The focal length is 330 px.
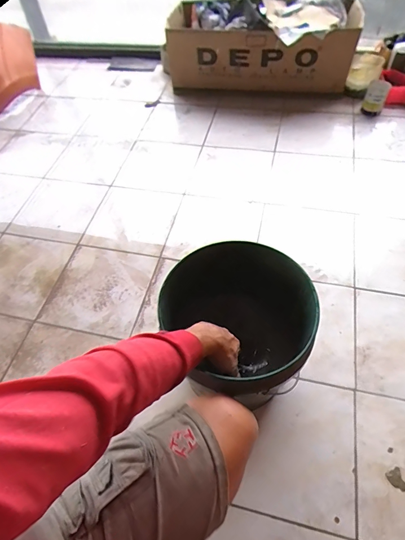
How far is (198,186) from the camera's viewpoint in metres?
1.305

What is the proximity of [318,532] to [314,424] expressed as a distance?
0.206m

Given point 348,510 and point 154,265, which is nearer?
point 348,510

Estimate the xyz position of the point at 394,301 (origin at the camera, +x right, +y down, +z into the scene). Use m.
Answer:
(0.544, 0.089, 0.954)

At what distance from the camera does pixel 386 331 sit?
0.905m

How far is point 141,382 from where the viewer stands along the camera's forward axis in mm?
395

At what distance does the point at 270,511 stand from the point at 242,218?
33.41 inches

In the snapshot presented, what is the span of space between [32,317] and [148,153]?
887 millimetres

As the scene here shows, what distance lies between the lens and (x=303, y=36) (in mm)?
1368

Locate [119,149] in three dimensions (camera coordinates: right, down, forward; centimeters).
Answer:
(-35.8, -51.9, 143.8)

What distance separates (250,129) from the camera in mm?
1487

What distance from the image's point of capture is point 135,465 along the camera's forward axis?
0.443 meters

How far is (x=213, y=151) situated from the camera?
1417mm

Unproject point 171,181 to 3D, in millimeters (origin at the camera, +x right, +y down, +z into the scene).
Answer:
(-125, -350, 1333)

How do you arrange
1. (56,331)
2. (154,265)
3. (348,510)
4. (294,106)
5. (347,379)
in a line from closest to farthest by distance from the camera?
(348,510) < (347,379) < (56,331) < (154,265) < (294,106)

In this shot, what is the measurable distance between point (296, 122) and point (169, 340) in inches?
52.37

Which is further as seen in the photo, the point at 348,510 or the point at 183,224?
the point at 183,224

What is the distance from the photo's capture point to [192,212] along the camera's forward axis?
1.208 m

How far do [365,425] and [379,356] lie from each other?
0.610 ft

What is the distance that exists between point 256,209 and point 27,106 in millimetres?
1495

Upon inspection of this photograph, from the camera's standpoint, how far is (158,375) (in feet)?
1.406

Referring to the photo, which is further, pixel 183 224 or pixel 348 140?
pixel 348 140

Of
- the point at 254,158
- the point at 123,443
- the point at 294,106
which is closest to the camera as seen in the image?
the point at 123,443
